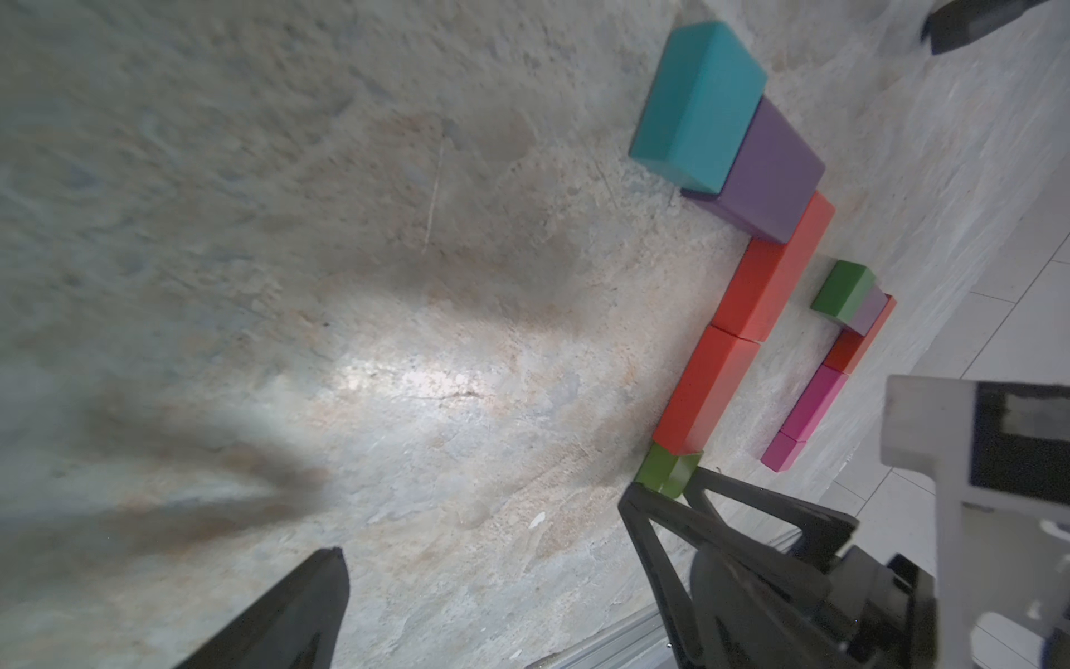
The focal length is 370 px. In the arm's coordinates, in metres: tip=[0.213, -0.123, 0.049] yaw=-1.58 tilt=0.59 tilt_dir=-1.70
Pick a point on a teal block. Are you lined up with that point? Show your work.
Teal block: pixel (708, 89)
Going straight down, the gripper lands at: (458, 462)
Gap right in the image ~ 0.070 m
Gap up in the image ~ 0.097 m
Image right, in the arm's axes = (cos(yaw), sin(yaw)) = (cos(-1.58), sin(-1.58)) = (-0.009, -1.000)
Image up, in the arm's axes = (-sin(yaw), cos(yaw)) = (1.000, -0.009)
Move = gap right * image right + gap up * image up = 0.070 * (-0.009, -1.000) + 0.097 * (1.000, -0.009) = (0.096, -0.071) m
Goal = tip + move = (0.213, -0.123) + (0.096, -0.071) = (0.309, -0.194) m
Length of the move = sqrt(0.096**2 + (-0.071)**2) = 0.119 m
Lined up (within 0.02 m)? 0.119 >= 0.02, so no
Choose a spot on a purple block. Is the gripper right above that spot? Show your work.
Purple block: pixel (778, 170)
Going straight down, the gripper lands at: (458, 462)
Gap right in the image ~ 0.115 m
Gap up in the image ~ 0.076 m
Image right, in the arm's axes = (cos(yaw), sin(yaw)) = (cos(-1.58), sin(-1.58)) = (-0.009, -1.000)
Image up, in the arm's axes = (-sin(yaw), cos(yaw)) = (1.000, -0.009)
Move = gap right * image right + gap up * image up = 0.115 * (-0.009, -1.000) + 0.076 * (1.000, -0.009) = (0.075, -0.116) m
Goal = tip + move = (0.213, -0.123) + (0.075, -0.116) = (0.288, -0.239) m
Length of the move = sqrt(0.075**2 + (-0.116)**2) = 0.138 m
Lined up (within 0.02 m)? 0.138 >= 0.02, so no
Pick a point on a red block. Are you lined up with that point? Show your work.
Red block: pixel (722, 356)
Going straight down, the gripper lands at: (458, 462)
Gap right in the image ~ 0.123 m
Gap up in the image ~ 0.004 m
Image right, in the arm's axes = (cos(yaw), sin(yaw)) = (cos(-1.58), sin(-1.58)) = (-0.009, -1.000)
Image up, in the arm's axes = (-sin(yaw), cos(yaw)) = (1.000, -0.009)
Move = gap right * image right + gap up * image up = 0.123 * (-0.009, -1.000) + 0.004 * (1.000, -0.009) = (0.003, -0.123) m
Goal = tip + move = (0.213, -0.123) + (0.003, -0.123) = (0.216, -0.246) m
Length of the move = sqrt(0.003**2 + (-0.123)**2) = 0.123 m
Lined up (within 0.02 m)? 0.123 >= 0.02, so no
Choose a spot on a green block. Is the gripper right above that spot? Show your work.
Green block: pixel (849, 284)
Going straight down, the gripper lands at: (458, 462)
Gap right in the image ~ 0.242 m
Gap up in the image ~ 0.011 m
Image right, in the arm's axes = (cos(yaw), sin(yaw)) = (cos(-1.58), sin(-1.58)) = (-0.009, -1.000)
Image up, in the arm's axes = (-sin(yaw), cos(yaw)) = (1.000, -0.009)
Move = gap right * image right + gap up * image up = 0.242 * (-0.009, -1.000) + 0.011 * (1.000, -0.009) = (0.009, -0.242) m
Goal = tip + move = (0.213, -0.123) + (0.009, -0.242) = (0.222, -0.365) m
Length of the move = sqrt(0.009**2 + (-0.242)**2) = 0.242 m
Lined up (within 0.02 m)? 0.242 >= 0.02, so no
